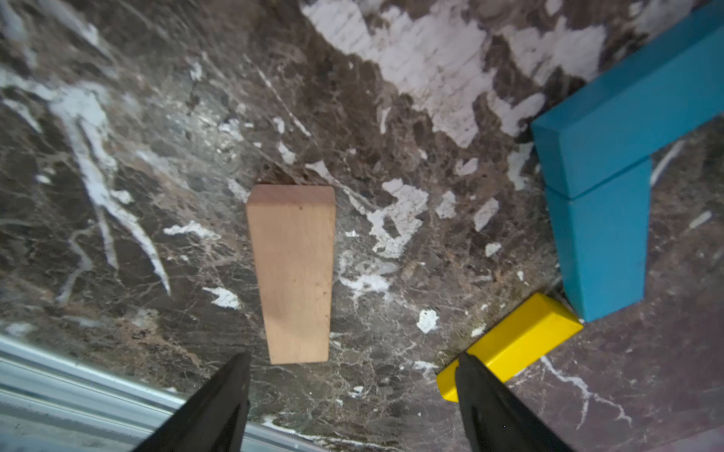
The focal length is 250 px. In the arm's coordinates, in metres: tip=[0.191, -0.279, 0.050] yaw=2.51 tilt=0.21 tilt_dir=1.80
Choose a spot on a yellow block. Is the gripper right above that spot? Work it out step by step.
Yellow block: pixel (541, 324)
Spot straight below the gripper: (342, 285)
Gap right in the picture ≈ 0.109 m
Gap up in the picture ≈ -0.028 m
Picture right, in the arm's axes = (cos(yaw), sin(yaw)) = (cos(2.51), sin(2.51)) = (-0.807, 0.590)
Picture up, in the arm's axes = (-sin(yaw), cos(yaw)) = (-0.590, -0.807)
Move = gap right · picture right + gap up · picture up = 0.109 · (-0.807, 0.590) + (-0.028) · (-0.590, -0.807) = (-0.071, 0.087) m
New position = tip + move = (0.191, -0.279) + (-0.071, 0.087) = (0.120, -0.192) m
Distance to move = √((-0.071)² + 0.087²) = 0.112 m
Lined up (within 0.02 m)? 0.112 ≥ 0.02, so no
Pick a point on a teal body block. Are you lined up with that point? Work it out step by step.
Teal body block: pixel (642, 121)
Spot straight below the gripper: (342, 285)
Gap right in the picture ≈ 0.098 m
Gap up in the picture ≈ 0.076 m
Picture right, in the arm's axes = (cos(yaw), sin(yaw)) = (cos(2.51), sin(2.51)) = (-0.807, 0.590)
Picture up, in the arm's axes = (-sin(yaw), cos(yaw)) = (-0.590, -0.807)
Move = gap right · picture right + gap up · picture up = 0.098 · (-0.807, 0.590) + 0.076 · (-0.590, -0.807) = (-0.124, -0.004) m
New position = tip + move = (0.191, -0.279) + (-0.124, -0.004) = (0.067, -0.283) m
Distance to move = √((-0.124)² + (-0.004)²) = 0.124 m
Lined up (within 0.02 m)? 0.124 ≥ 0.02, so no
